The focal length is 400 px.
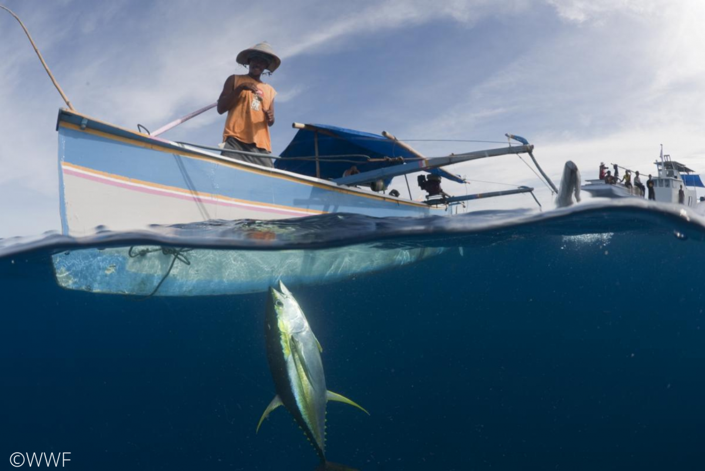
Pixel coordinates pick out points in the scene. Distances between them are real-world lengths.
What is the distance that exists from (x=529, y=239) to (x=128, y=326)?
14.1m

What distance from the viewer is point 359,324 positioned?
1524 cm

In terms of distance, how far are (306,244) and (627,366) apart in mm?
14132

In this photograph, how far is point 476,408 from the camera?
13398 millimetres

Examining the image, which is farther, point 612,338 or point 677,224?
point 612,338

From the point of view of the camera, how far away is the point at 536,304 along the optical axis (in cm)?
1552

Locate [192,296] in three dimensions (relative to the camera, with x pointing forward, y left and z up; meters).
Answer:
(10.78, 4.31, -1.65)

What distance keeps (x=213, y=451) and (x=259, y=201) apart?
14.4m

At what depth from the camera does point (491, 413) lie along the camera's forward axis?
44.9ft

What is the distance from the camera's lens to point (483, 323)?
15.2 meters

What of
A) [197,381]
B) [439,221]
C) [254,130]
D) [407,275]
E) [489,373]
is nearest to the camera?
[439,221]

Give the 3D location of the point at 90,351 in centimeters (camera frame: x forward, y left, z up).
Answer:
(1510, 991, -438)

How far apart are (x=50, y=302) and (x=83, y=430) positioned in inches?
179

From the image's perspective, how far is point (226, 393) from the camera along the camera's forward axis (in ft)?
63.6

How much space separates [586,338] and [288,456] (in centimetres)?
1205

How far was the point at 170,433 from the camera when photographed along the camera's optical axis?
18766 mm

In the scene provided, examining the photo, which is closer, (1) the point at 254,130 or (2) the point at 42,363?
(1) the point at 254,130

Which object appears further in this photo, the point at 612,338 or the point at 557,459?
the point at 612,338

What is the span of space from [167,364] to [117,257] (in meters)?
11.4

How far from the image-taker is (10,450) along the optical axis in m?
13.9

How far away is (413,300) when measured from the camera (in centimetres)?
1438

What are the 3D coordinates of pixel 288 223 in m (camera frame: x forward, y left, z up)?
(7.27, 1.16, 0.21)

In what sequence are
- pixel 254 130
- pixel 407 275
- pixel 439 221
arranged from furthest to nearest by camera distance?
pixel 407 275, pixel 254 130, pixel 439 221
